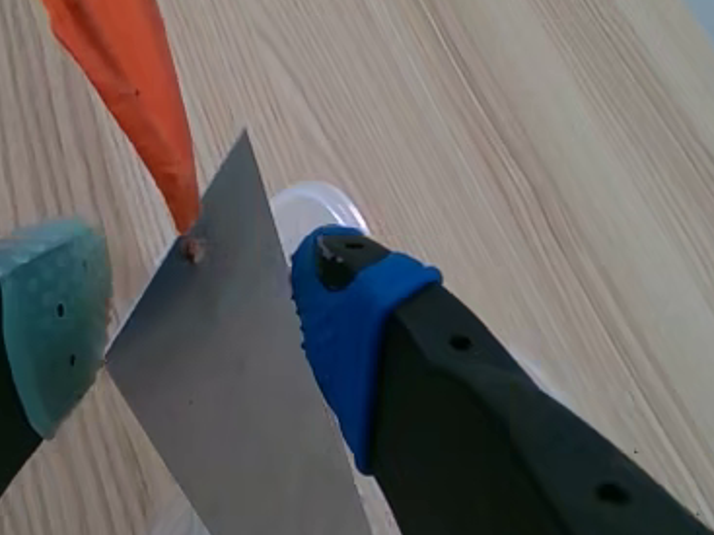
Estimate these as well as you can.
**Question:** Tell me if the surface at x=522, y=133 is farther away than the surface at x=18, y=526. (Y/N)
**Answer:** Y

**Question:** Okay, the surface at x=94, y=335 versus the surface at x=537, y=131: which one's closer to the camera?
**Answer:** The surface at x=94, y=335

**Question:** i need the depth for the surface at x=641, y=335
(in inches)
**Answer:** ~12.8 in

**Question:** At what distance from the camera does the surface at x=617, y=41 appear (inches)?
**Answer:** ~16.7 in

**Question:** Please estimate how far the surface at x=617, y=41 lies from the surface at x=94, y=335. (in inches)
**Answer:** ~15.0 in

